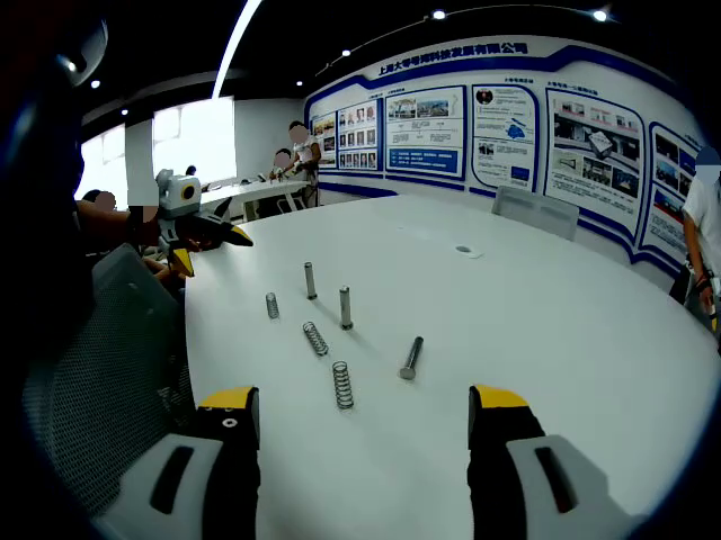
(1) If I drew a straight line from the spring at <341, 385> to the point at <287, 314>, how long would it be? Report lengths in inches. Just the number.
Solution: 5.9
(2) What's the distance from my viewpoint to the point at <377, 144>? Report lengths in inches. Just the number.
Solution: 111.0
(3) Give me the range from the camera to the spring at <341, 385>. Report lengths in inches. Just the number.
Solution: 8.6
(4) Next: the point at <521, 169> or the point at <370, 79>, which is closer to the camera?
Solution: point at <521, 169>
